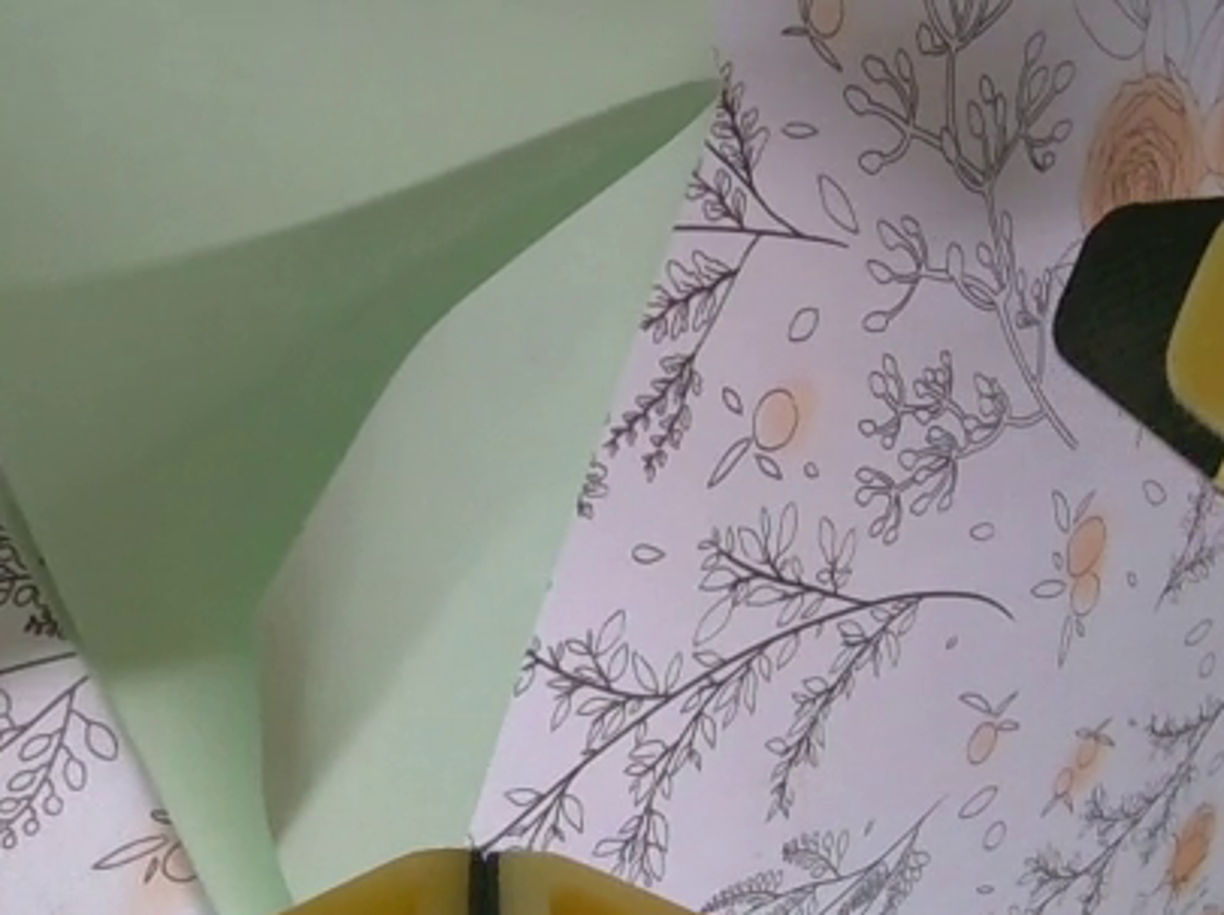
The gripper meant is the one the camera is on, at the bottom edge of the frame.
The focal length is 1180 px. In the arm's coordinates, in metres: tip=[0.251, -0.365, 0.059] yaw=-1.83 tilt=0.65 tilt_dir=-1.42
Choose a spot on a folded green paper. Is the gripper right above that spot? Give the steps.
Folded green paper: at (243, 113)
Spot straight below the gripper: (253, 730)
Offset right in the picture: about 0.002 m
Offset up in the picture: about 0.065 m
Picture right, in the arm's axes = (cos(yaw), sin(yaw)) = (cos(-1.83), sin(-1.83)) = (-0.256, -0.967)
Picture up, in the arm's axes = (-sin(yaw), cos(yaw)) = (0.967, -0.256)
Move = offset right * picture right + offset up * picture up = 0.002 * (-0.256, -0.967) + 0.065 * (0.967, -0.256) = (0.062, -0.019) m
New position = tip + move = (0.251, -0.365) + (0.062, -0.019) = (0.313, -0.384) m
Distance to move = sqrt(0.062^2 + (-0.019)^2) = 0.065 m
Lined up (within 0.02 m)? 0.065 >= 0.02, so no
